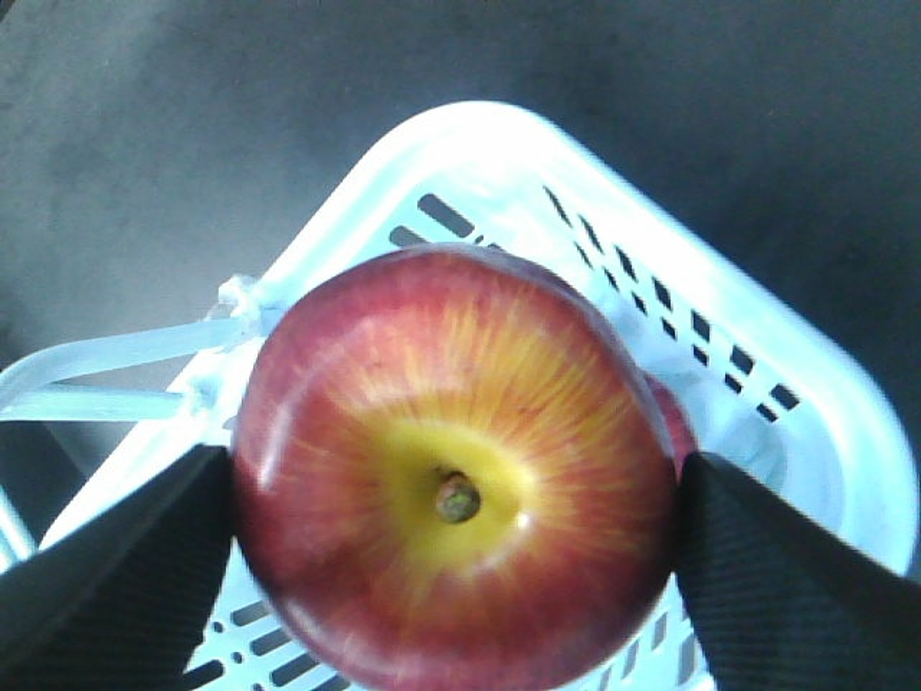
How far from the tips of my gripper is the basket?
15.1 cm
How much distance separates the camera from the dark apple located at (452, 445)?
11.0 cm
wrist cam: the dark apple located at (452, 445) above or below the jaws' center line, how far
Up 1.4 cm
